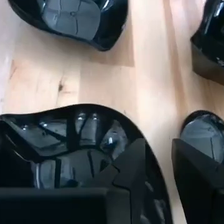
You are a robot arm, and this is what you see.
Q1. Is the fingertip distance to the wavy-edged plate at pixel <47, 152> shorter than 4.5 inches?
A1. yep

